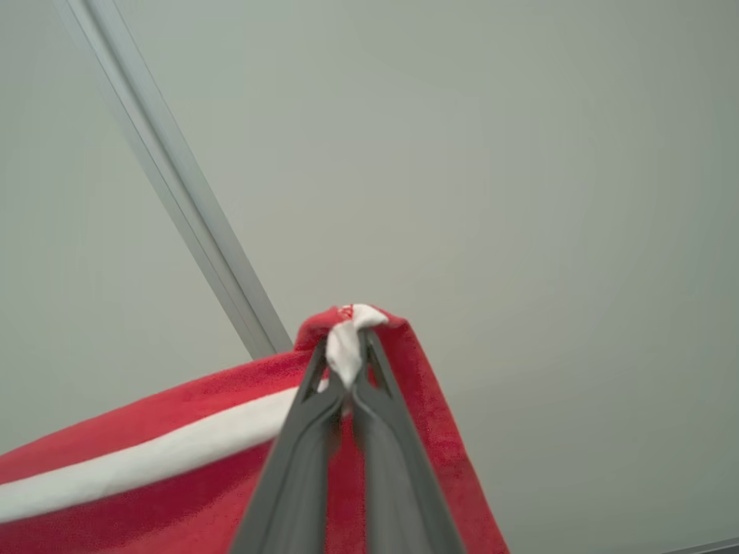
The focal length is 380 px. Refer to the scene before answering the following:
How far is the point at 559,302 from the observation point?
483 millimetres

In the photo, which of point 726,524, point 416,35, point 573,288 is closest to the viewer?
point 416,35

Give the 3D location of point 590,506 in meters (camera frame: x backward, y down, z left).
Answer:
(-0.561, 0.347, -0.335)

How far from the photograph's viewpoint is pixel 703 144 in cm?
41.7

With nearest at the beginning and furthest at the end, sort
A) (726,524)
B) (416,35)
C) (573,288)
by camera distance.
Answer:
1. (416,35)
2. (573,288)
3. (726,524)

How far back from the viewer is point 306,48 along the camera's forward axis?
44.5cm

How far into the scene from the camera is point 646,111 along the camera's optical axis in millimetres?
417

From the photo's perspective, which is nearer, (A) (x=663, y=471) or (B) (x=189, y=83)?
(B) (x=189, y=83)

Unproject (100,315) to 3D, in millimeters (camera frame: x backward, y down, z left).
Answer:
(-516, 55, 388)

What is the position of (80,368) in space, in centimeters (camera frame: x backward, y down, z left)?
(-51.2, 13.2, 42.2)

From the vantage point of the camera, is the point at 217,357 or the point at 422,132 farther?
the point at 217,357

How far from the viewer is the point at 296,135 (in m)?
0.47

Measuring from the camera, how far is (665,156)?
0.42m

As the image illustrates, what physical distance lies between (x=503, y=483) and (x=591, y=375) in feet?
0.72

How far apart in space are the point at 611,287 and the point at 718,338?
0.477ft

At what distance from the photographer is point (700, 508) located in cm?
53.5

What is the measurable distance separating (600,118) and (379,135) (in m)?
0.23

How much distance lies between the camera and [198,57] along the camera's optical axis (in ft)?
1.43

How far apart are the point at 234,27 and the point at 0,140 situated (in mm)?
326

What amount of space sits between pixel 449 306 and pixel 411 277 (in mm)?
63

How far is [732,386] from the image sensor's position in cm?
48.1

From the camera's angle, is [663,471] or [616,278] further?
[663,471]

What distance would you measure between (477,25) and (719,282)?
39.4 cm
